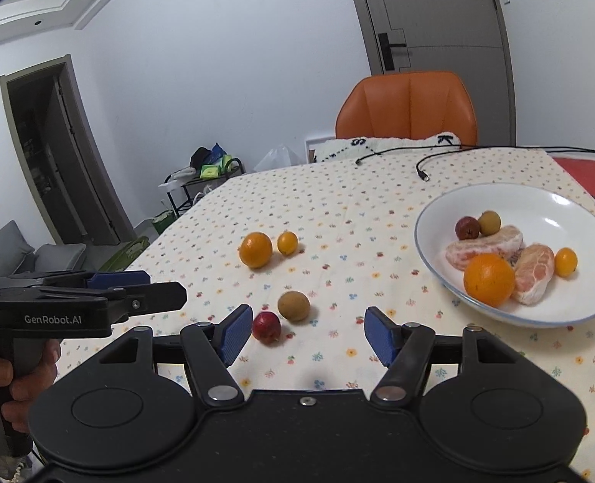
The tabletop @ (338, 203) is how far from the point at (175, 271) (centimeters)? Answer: 24.3
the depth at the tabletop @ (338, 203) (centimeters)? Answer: 40.3
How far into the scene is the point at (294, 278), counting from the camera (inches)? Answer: 11.2
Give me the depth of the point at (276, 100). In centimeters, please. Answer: 168.3
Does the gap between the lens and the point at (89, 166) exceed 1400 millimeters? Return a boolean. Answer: true
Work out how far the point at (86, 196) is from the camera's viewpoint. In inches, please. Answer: 92.4
